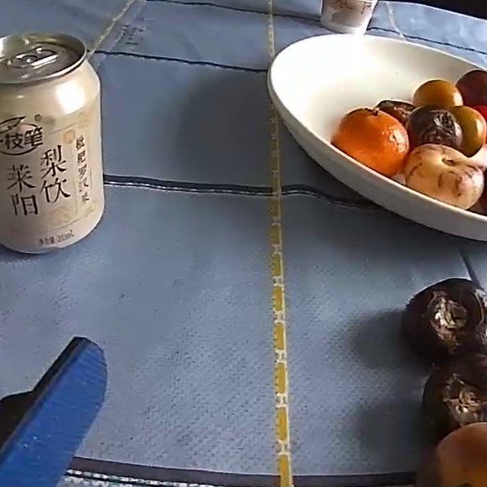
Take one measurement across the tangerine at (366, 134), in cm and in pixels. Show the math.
True size ≈ 4.3 cm
Endpoints: (340, 121), (407, 154)
Size in the image = √((407 − 340)² + (154 − 121)²) = 75 px
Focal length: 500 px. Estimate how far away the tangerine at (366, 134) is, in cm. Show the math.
Distance from the camera = focal length × true size ÷ size in the image = 500 × 4.3 ÷ 75 = 28.7 cm
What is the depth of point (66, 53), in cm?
19.0
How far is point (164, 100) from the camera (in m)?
0.345
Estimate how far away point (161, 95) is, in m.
0.350
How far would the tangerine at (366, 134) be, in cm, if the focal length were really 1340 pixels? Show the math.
Distance from the camera = focal length × true size ÷ size in the image = 1340 × 4.3 ÷ 75 = 76.8 cm
